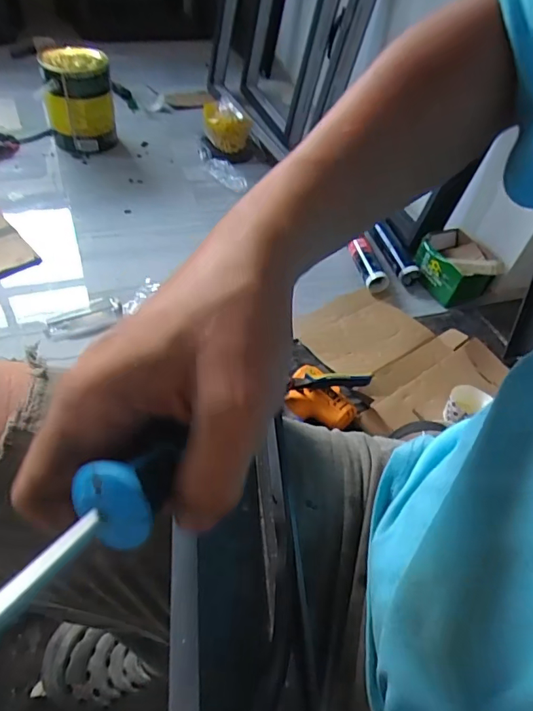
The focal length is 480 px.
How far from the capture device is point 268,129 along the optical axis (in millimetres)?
1516

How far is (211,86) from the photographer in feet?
5.300

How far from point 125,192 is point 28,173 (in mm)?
260

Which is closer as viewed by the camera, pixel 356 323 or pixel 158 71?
pixel 356 323

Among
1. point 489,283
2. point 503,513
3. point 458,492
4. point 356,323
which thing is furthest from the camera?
point 489,283

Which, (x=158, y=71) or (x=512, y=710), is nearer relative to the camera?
(x=512, y=710)

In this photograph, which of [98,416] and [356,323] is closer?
[98,416]

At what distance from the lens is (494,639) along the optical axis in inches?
7.01

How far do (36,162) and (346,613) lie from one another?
1.333 metres

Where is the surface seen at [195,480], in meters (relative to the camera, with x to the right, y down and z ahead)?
(-0.023, 0.041, 0.156)

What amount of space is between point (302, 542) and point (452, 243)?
915 mm

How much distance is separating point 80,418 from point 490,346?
0.924m

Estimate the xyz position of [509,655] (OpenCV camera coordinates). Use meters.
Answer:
(0.086, 0.106, 0.171)

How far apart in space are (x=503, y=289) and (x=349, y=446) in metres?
0.877

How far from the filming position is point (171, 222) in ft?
3.703

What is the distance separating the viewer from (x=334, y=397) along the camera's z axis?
2.521 ft

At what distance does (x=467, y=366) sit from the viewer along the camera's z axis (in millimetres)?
892

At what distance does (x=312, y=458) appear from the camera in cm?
31.6

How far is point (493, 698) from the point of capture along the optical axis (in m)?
0.169

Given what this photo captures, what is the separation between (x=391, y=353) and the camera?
90.8 centimetres

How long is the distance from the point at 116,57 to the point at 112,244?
0.898 metres

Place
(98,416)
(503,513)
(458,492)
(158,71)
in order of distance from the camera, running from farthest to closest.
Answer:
(158,71)
(458,492)
(503,513)
(98,416)

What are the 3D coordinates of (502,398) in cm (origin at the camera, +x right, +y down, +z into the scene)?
(11.8, 2.1, 24.0)
